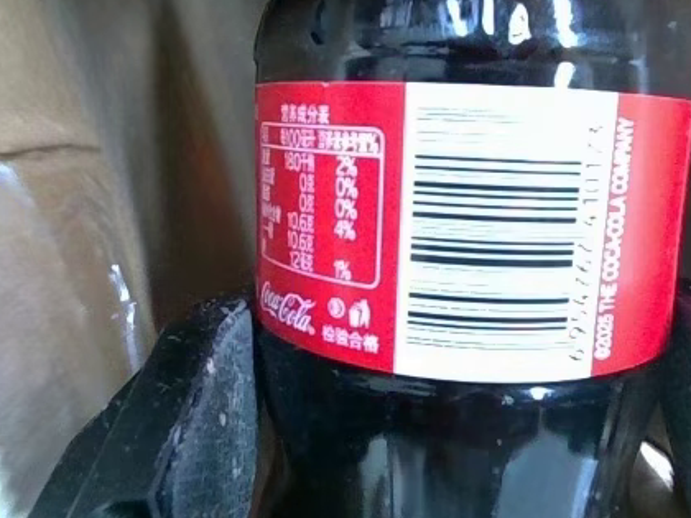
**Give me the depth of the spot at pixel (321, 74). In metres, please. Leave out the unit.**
0.069

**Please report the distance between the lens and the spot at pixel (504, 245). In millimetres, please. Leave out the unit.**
64

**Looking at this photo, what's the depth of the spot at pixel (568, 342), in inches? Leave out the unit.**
2.6

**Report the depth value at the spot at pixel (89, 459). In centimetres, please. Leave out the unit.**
6.6

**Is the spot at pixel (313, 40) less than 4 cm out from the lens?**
No

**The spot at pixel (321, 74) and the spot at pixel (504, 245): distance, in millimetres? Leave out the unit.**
26

